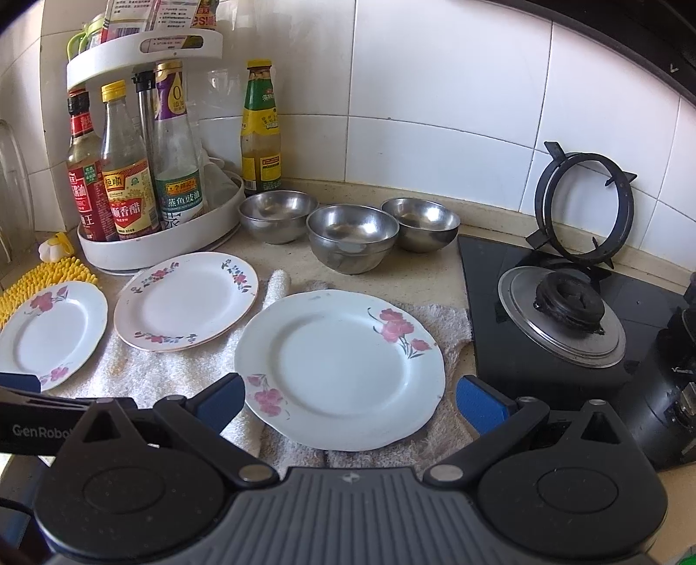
Measure the width of the steel bowl @ 332,228 from the image.

about 9.6 cm

What depth would a depth sensor at the camera report for the white plate @ 339,369?

about 26.4 cm

How far does the steel bowl @ 332,228 lie from the point of view of this shot?

about 40.6 cm

Which is farther away in this picture, the yellow-capped sauce bottle @ 259,120 or the burner @ 600,348?

the yellow-capped sauce bottle

